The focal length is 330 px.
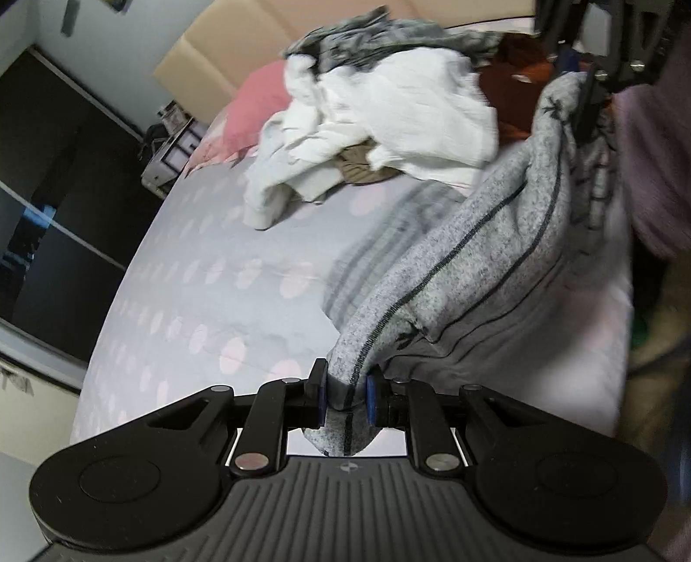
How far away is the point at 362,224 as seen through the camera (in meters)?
0.51

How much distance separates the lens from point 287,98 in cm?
84.2

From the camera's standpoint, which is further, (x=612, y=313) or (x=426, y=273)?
(x=612, y=313)

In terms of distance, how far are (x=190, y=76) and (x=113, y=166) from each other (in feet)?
3.70

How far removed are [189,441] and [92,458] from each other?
1.00 inches

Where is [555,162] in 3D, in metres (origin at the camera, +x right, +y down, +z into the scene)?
(0.099, -0.057, 0.124)

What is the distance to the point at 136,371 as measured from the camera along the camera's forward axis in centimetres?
76.8

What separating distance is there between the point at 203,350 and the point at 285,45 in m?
1.09

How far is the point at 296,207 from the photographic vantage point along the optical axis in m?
0.64

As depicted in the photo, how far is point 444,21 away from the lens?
714 millimetres

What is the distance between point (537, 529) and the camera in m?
0.04

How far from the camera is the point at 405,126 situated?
0.42 meters

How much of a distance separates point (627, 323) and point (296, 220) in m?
0.56

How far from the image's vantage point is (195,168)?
132.8 cm

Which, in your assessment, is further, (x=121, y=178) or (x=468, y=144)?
(x=121, y=178)

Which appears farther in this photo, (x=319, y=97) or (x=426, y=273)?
(x=319, y=97)

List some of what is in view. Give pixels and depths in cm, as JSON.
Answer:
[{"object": "bed", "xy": [207, 277], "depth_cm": 73.1}]

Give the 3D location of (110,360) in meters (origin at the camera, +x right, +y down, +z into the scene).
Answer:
(-0.885, 0.289, 0.963)
